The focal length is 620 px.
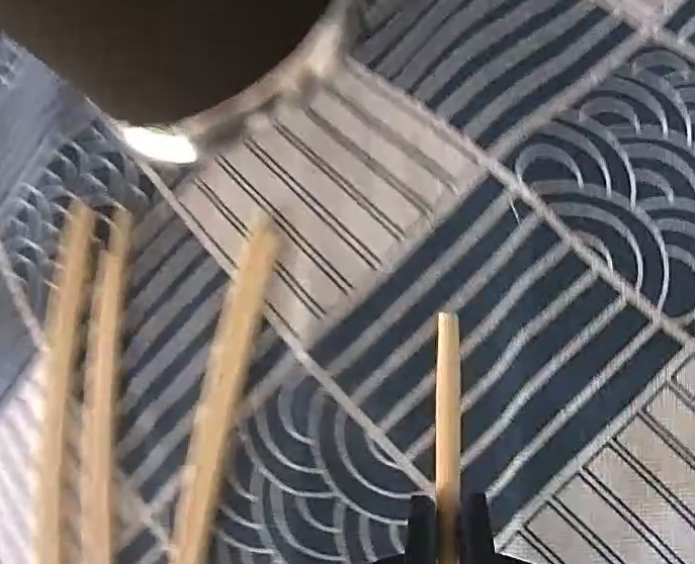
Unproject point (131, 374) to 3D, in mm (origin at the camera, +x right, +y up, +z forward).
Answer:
(-75, -30, 203)

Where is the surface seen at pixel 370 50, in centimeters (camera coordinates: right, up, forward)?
(0.6, 8.2, 20.8)

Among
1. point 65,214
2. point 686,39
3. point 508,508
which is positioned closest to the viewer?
point 508,508

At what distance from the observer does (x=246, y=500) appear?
176mm

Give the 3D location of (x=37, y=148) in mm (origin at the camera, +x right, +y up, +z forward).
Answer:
(-144, 65, 260)

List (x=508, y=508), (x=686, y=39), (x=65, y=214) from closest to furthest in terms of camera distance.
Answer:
(x=508, y=508) < (x=686, y=39) < (x=65, y=214)

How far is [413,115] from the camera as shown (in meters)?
0.194

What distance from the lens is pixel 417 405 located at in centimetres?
16.7

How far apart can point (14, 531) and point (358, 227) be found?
0.176 m

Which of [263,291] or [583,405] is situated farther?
[263,291]

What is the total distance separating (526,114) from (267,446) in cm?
12.7

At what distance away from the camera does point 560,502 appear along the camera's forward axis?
0.479 feet

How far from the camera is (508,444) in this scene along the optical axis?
0.508ft

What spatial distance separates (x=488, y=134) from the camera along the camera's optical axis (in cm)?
18.3

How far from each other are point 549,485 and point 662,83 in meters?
0.127

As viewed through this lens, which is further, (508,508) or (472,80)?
(472,80)

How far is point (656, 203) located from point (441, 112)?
0.072 metres

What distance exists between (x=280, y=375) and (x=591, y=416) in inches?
3.53

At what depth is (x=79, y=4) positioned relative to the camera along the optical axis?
0.155 meters

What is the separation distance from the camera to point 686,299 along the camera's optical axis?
0.490 feet

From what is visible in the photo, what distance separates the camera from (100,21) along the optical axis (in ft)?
0.539

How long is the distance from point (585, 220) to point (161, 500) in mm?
156

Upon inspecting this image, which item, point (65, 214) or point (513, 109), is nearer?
point (513, 109)
